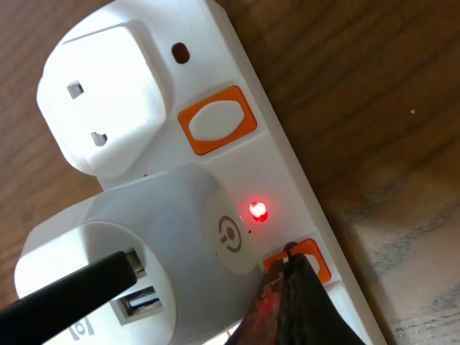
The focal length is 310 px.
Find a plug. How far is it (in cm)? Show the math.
Position in the image: (100, 96)
Edge pixels: (72, 40), (133, 162)
Size in the image = sqrt((133 - 72)^2 + (162 - 40)^2) = 136 px
Physical size ≈ 4.4 cm
Distance from the camera = focal length * physical size / size in the image = 310 * 4.4 / 136 = 10.0 cm
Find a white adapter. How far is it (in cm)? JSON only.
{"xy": [166, 219], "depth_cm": 7.1}
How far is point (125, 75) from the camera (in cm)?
9.6
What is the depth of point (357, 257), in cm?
11.6
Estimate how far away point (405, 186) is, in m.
0.11
